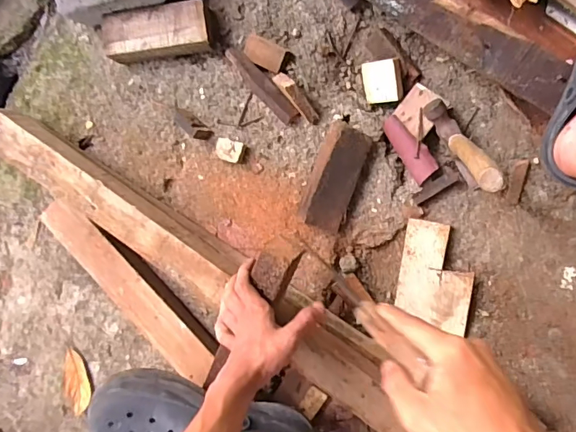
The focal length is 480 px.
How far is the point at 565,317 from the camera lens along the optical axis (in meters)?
0.60

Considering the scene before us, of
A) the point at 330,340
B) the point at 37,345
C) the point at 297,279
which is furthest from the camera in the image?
the point at 37,345

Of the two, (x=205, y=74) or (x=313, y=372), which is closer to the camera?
(x=313, y=372)

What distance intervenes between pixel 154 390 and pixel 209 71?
46.2cm

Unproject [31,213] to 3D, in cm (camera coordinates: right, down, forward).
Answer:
(-41.7, -0.3, 83.8)

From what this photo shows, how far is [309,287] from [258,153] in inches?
8.45

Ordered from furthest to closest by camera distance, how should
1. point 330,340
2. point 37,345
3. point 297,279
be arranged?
point 37,345
point 297,279
point 330,340

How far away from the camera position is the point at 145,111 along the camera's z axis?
778 millimetres

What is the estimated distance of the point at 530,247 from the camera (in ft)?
2.01

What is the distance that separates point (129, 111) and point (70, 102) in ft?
0.36

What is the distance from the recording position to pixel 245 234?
731 millimetres

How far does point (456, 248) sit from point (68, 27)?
70.9 centimetres

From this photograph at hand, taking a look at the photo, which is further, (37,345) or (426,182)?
(37,345)

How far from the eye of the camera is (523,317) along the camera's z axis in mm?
625

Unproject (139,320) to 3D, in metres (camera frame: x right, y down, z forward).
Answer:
(-0.218, 0.158, 0.739)

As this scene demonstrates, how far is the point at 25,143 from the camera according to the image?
2.388 ft

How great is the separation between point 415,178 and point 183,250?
335 millimetres

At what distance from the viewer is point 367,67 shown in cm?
67.0

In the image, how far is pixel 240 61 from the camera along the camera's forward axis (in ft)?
2.34

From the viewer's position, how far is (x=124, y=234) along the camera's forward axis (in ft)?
2.29

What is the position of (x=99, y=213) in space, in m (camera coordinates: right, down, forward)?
(-0.262, -0.003, 0.707)

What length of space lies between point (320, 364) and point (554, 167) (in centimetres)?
37.7

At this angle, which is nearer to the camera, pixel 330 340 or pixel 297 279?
pixel 330 340
